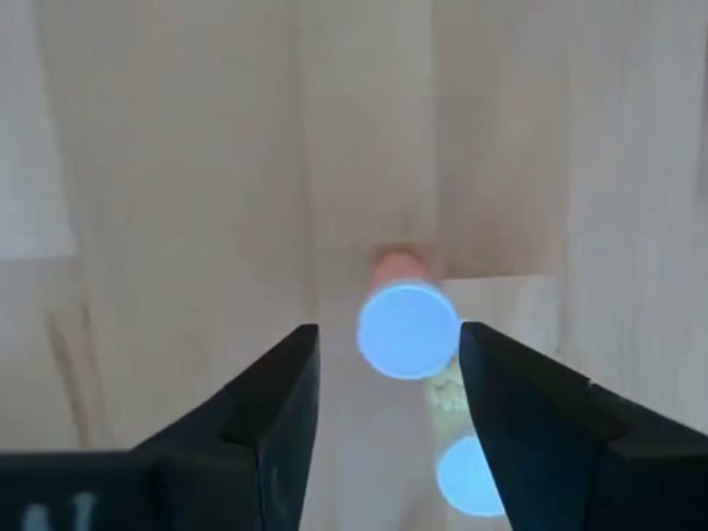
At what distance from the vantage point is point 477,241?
174 mm

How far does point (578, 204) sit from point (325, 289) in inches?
3.83

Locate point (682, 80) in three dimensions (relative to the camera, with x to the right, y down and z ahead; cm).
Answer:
(11.1, -6.3, 15.9)

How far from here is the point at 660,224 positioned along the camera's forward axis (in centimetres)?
16.9

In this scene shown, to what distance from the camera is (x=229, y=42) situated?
165 mm

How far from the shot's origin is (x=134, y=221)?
17.9 cm

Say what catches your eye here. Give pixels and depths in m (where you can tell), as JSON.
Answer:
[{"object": "pale yellow medicine bottle", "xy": [466, 469]}, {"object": "white cap", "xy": [409, 328], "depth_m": 0.110}]

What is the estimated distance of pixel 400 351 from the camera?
0.112 m

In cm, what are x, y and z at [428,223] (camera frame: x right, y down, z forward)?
(2.7, -1.5, 17.3)

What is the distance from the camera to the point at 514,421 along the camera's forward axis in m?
0.078

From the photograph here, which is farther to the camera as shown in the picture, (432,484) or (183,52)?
(432,484)

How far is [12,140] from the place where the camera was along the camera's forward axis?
0.576 feet

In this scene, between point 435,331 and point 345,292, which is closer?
point 435,331

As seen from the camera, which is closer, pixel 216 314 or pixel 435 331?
pixel 435 331

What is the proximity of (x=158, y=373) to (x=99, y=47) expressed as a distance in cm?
12.5

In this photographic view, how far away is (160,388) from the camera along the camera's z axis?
19.2cm

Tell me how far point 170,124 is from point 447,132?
10.0 cm

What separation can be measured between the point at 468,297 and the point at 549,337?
35 mm
